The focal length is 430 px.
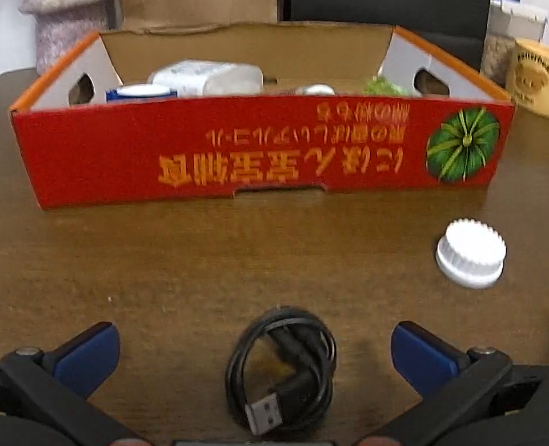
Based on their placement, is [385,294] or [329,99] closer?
[385,294]

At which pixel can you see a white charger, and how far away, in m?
[201,76], 0.329 m

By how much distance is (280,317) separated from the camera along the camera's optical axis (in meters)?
0.158

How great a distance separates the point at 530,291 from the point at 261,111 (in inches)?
7.35

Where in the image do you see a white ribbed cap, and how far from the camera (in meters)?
(469, 252), 0.212 meters

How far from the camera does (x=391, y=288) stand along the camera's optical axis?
0.213 m

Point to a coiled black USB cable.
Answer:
(282, 372)

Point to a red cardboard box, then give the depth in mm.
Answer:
(259, 149), 250 mm

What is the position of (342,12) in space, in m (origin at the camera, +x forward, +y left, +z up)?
(0.455, -0.082, 0.247)

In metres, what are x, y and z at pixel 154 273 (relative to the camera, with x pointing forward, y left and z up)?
(0.215, 0.062, -0.027)

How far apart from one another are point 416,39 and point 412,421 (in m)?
0.406

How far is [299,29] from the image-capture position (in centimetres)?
42.2

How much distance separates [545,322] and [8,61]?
2.468ft

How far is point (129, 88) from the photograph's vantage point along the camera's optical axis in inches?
11.85

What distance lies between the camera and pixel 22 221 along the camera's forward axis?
0.805 ft

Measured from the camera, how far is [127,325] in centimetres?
18.7

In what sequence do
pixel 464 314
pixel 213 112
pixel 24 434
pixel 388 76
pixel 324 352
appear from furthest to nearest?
pixel 388 76 → pixel 213 112 → pixel 464 314 → pixel 324 352 → pixel 24 434

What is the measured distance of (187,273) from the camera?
21.7 cm

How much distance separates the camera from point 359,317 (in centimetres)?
19.7

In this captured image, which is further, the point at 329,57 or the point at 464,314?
the point at 329,57

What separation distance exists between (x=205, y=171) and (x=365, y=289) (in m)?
0.117
